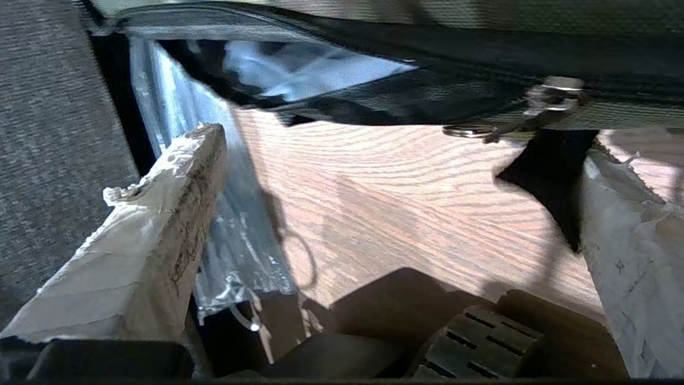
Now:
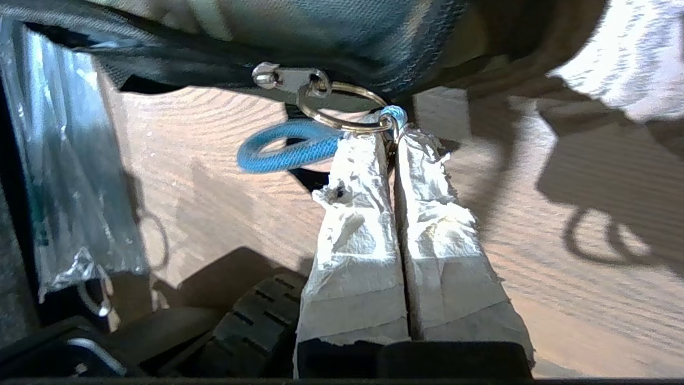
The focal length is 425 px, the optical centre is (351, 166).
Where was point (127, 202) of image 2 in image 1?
[267, 221]
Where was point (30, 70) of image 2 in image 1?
[164, 99]
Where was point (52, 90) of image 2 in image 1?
[185, 116]
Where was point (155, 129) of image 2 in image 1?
[291, 143]
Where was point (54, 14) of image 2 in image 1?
[201, 25]
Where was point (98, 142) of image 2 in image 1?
[233, 163]
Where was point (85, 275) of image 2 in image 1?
[237, 298]
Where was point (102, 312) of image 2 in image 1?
[253, 327]
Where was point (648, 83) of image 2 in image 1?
out of view
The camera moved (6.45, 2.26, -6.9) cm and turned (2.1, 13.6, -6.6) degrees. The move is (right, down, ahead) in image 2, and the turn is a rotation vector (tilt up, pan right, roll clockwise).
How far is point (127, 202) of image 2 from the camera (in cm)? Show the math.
Match in image 1: (267, 221)
Lens distortion: small
With the camera's turn undone = (267, 221) rotated by (-2.1, -13.6, 6.6) degrees = (147, 225)
Disparity in y = 225 - 202 = 23 px
Pixels from centre = 225 - 166 = 59 px
Depth = (focal length * move down - pixels from centre * move ahead) / disparity = (425 * 2.26 - 59 * (-6.9)) / 23 = (960.5 - (-407.1)) / 23 = 1367.6 / 23 = 59.5 cm
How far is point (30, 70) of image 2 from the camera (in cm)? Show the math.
Match in image 1: (164, 99)
Lens distortion: small
With the camera's turn undone = (164, 99) rotated by (-2.1, -13.6, 6.6) degrees = (39, 76)
Disparity in x = 39 - 30 = 9 px, too small to triangulate
Depth by eye: about 51.4 cm
